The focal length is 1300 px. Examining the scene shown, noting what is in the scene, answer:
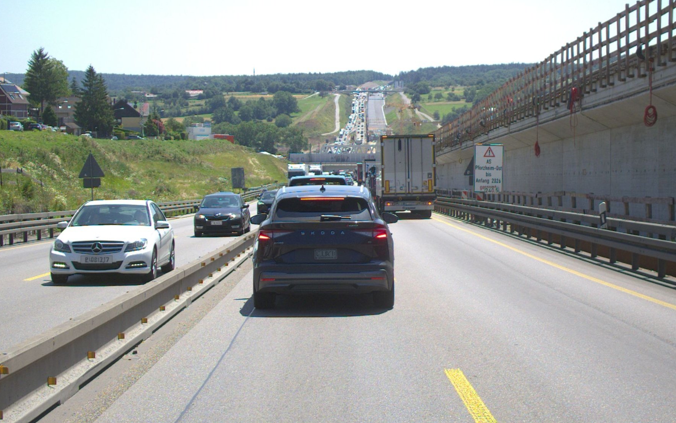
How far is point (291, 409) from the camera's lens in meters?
9.04

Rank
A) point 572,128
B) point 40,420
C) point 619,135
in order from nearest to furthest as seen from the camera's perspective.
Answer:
point 40,420
point 619,135
point 572,128

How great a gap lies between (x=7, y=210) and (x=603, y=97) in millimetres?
20033

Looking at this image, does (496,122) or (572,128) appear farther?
(496,122)

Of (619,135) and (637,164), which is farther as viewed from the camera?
(619,135)

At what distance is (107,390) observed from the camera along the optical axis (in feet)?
33.5

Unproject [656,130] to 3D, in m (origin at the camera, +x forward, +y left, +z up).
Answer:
(38.52, -9.40, 2.37)

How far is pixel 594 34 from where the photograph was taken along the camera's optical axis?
137 feet

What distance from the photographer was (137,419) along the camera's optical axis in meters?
8.74

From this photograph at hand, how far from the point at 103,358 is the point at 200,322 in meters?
4.51

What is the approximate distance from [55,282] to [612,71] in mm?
21806

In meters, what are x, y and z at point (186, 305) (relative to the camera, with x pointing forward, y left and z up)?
(16.40, 1.90, -1.17)

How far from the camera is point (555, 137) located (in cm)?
5723

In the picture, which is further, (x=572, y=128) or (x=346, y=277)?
(x=572, y=128)

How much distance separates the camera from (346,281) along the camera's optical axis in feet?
51.3

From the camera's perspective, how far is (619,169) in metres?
43.9

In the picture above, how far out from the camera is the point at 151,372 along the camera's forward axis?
11.1 metres

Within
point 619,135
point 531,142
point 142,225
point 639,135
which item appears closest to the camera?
point 142,225

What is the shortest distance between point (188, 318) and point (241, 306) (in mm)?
1646

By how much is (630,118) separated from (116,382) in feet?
106

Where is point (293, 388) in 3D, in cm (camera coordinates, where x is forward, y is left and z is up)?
(1003, 34, -135)

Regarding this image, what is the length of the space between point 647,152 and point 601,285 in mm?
20053

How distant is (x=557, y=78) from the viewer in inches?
1987
